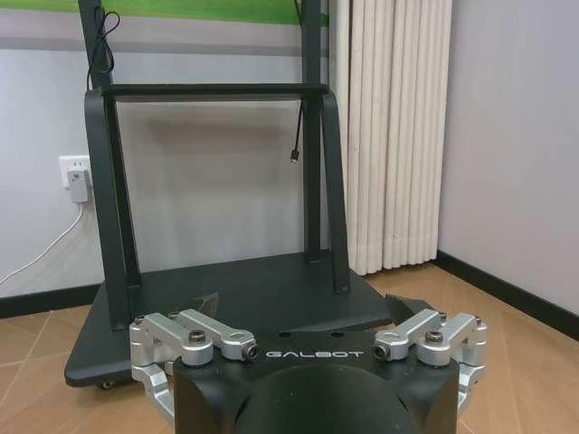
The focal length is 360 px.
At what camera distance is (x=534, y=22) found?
84.1 cm

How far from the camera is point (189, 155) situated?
1.019 m

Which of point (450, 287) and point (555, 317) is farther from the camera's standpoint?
point (450, 287)

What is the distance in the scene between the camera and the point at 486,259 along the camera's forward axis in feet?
3.462

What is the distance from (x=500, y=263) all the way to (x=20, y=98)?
4.416ft

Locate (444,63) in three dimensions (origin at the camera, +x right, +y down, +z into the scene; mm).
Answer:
(472, -462, 1041)

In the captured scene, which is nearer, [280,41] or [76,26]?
[76,26]

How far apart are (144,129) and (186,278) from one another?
426mm

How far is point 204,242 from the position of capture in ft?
3.604

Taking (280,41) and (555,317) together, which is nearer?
(555,317)

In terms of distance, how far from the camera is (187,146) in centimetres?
101.1

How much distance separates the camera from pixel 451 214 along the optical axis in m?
1.159

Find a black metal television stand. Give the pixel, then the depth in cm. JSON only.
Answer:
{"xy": [217, 182], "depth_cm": 106.5}

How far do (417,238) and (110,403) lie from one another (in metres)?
0.967

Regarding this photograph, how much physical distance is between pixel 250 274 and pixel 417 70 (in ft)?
2.509

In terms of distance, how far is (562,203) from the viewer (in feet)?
2.724

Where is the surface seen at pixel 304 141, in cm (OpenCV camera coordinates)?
(5.3, -21.9, 99.8)

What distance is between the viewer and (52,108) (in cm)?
88.1
